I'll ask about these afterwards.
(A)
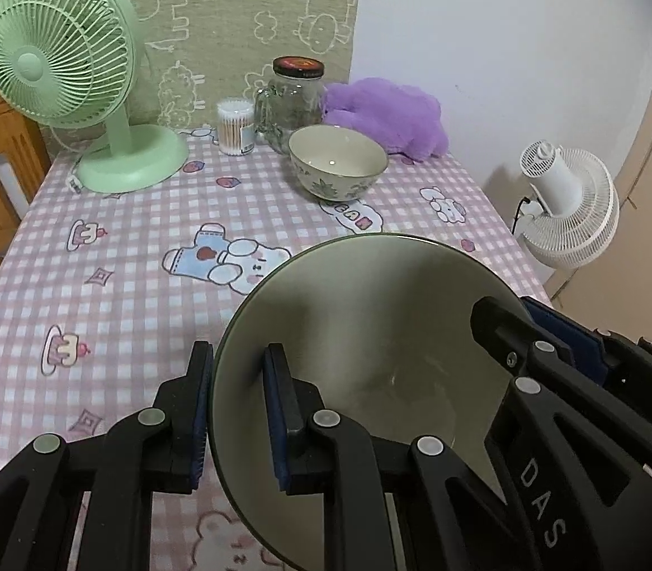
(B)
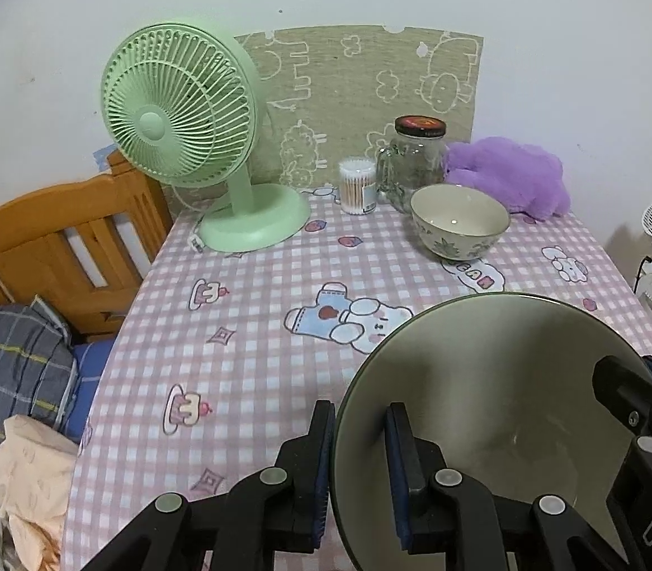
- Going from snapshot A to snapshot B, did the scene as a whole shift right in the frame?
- Yes.
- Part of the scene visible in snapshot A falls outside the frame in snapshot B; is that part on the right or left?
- Right.
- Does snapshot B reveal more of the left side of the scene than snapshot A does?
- Yes.
